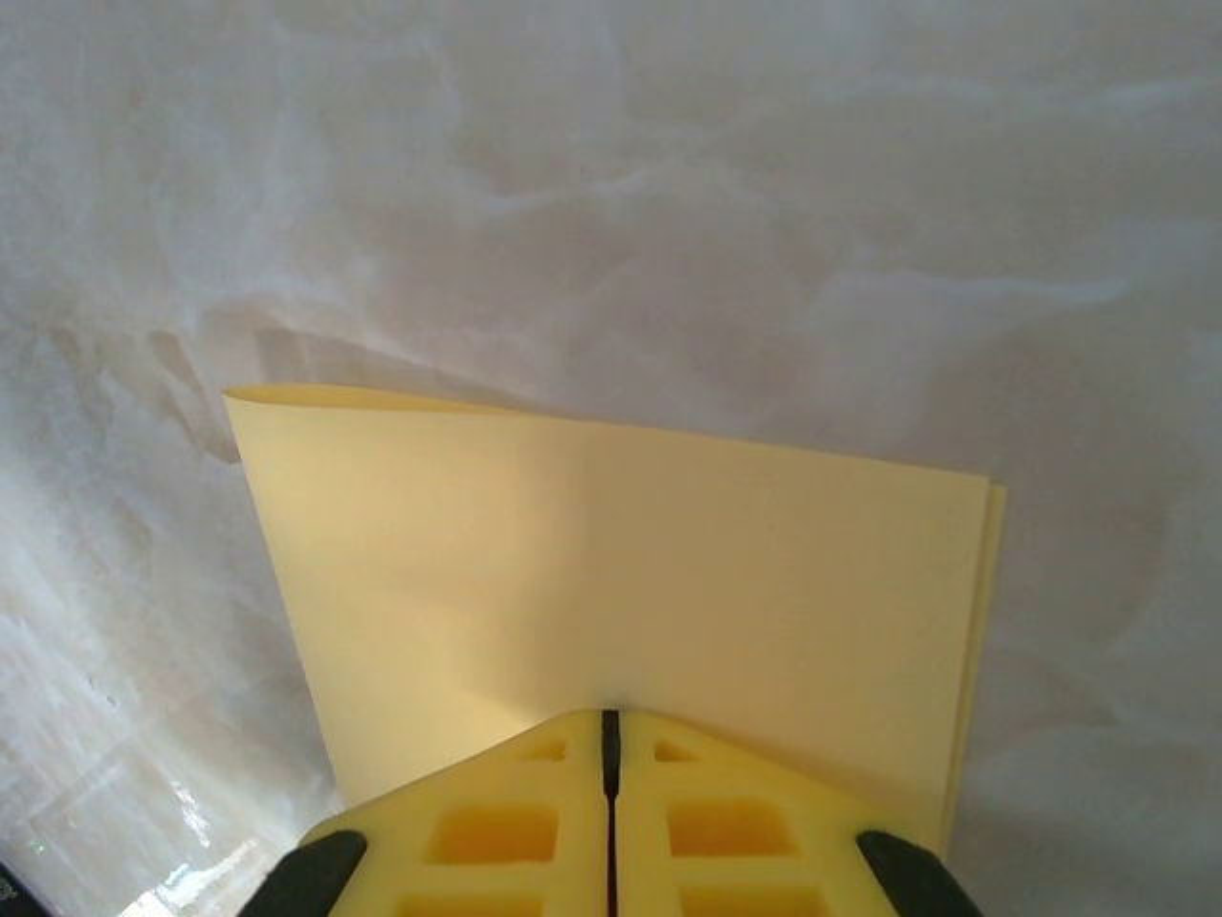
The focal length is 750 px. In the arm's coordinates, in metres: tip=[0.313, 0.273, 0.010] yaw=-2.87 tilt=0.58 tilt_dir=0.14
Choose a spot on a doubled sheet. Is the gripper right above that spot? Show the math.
Doubled sheet: at (611, 554)
Going straight down, the gripper lands at: (620, 746)
Gap right in the picture ≈ 0.000 m
Gap up in the picture ≈ 0.028 m
Picture right, in the arm's axes = (cos(yaw), sin(yaw)) = (cos(-2.87), sin(-2.87)) = (-0.963, -0.268)
Picture up, in the arm's axes = (-sin(yaw), cos(yaw)) = (0.268, -0.963)
Move = gap right * picture right + gap up * picture up = 0.000 * (-0.963, -0.268) + 0.028 * (0.268, -0.963) = (0.008, -0.027) m
Goal = tip + move = (0.313, 0.273) + (0.008, -0.027) = (0.321, 0.246) m
Distance to move = sqrt(0.008^2 + (-0.027)^2) = 0.028 m
Lined up (within 0.02 m)? 0.028 >= 0.02, so no
